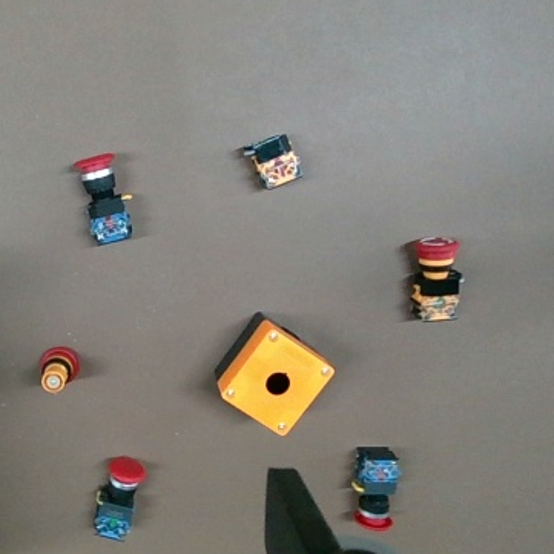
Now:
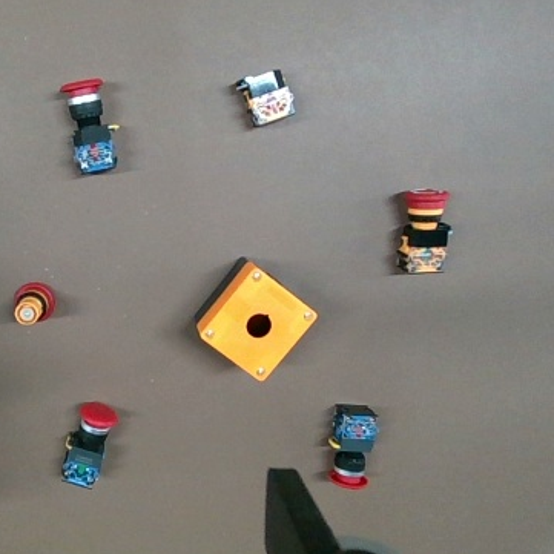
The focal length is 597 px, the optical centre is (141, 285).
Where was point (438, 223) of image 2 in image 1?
[449, 271]
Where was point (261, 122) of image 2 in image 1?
[270, 185]
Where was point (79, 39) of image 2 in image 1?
[88, 114]
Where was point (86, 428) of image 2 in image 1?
[115, 484]
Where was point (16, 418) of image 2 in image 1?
[47, 475]
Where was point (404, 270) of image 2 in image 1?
[418, 318]
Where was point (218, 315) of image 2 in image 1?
[238, 375]
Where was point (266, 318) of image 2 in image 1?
[284, 376]
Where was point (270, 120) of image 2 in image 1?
[279, 183]
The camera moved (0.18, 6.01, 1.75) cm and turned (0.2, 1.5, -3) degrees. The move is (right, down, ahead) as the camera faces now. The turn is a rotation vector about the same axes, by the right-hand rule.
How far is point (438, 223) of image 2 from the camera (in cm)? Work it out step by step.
Match in image 1: (449, 271)
Lens distortion: small
With the camera's turn undone = (449, 271) rotated by (-0.2, -1.5, 3) degrees = (430, 289)
Disparity in y = 289 - 223 = 66 px
Pixels from centre = 289 - 285 = 4 px
Depth = (focal length * move down - pixels from centre * move ahead) / disparity = (597 * 6.01 - 4 * 1.75) / 66 = (3587.97 - 7) / 66 = 3580.97 / 66 = 54.3 cm
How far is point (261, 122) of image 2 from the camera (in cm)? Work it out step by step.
Match in image 1: (270, 185)
Lens distortion: small
With the camera's turn undone = (270, 185) rotated by (-0.2, -1.5, 3) degrees = (259, 194)
Disparity in y = 194 - 122 = 72 px
Pixels from centre = 194 - 285 = -91 px
Depth = (focal length * move down - pixels from centre * move ahead) / disparity = (597 * 6.01 - (-91) * 1.75) / 72 = (3587.97 - (-159.25)) / 72 = 3747.22 / 72 = 52.0 cm
